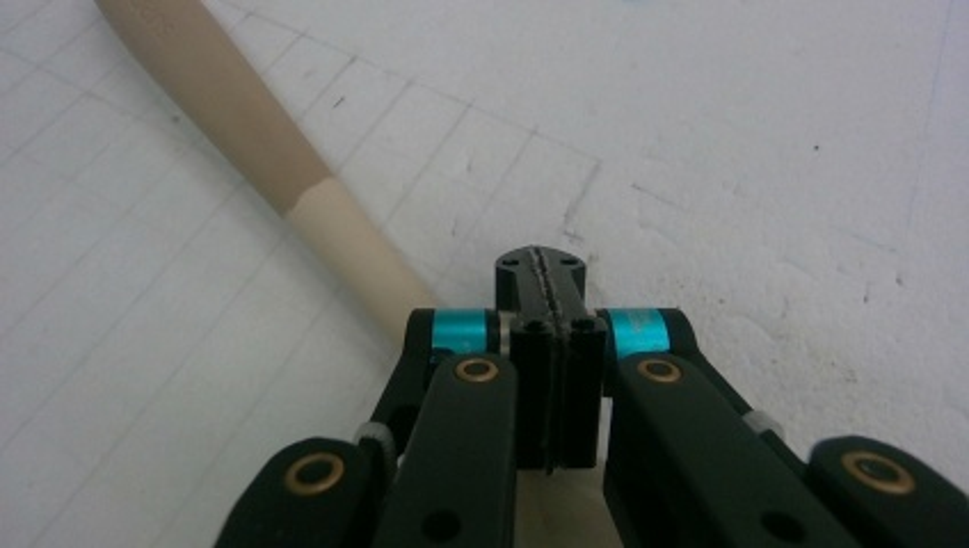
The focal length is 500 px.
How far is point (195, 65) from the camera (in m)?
0.14
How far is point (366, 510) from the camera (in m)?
0.05
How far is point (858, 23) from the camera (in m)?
0.15
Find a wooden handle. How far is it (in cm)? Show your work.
Position in the image: (250, 147)
Edge pixels: (245, 174), (299, 127)
Apparent span = √((299 - 245)² + (174 - 127)²) = 72 px
Real span ≈ 1.9 cm
Depth = focal length · real span / apparent span = 500 · 1.9 / 72 = 13.2 cm
